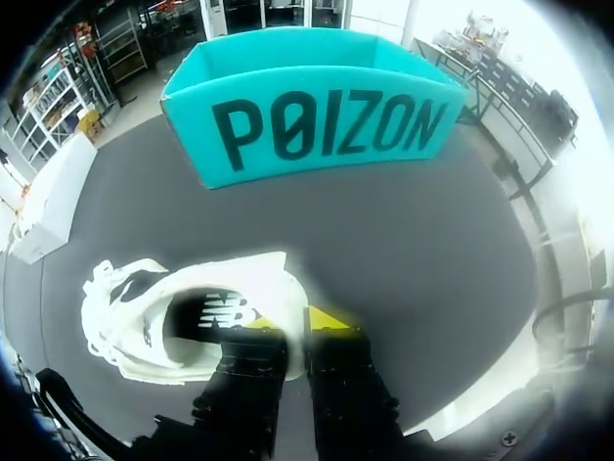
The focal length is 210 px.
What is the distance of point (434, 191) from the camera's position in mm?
291

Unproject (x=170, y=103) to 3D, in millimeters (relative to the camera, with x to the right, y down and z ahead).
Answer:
(-130, -123, 138)

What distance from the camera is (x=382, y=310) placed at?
0.215 metres

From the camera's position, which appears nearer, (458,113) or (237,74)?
(237,74)

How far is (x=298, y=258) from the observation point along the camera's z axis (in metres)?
0.237

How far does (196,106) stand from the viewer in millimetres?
154

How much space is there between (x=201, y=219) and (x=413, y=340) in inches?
12.27

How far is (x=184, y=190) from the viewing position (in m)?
0.272

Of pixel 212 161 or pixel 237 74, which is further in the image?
pixel 212 161

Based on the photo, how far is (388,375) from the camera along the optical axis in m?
0.182

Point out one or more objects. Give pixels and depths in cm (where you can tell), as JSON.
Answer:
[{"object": "teal shoebox", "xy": [306, 121], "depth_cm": 21.0}, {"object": "shoe", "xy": [140, 322]}]

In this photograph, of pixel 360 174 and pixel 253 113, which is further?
pixel 360 174

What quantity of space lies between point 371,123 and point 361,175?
0.084 meters

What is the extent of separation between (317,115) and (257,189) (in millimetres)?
128

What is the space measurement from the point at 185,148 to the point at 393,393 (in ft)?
1.240

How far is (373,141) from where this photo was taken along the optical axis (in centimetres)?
26.0

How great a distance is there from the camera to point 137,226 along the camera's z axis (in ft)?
0.796

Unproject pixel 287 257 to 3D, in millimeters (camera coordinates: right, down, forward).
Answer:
(-22, 32, 237)
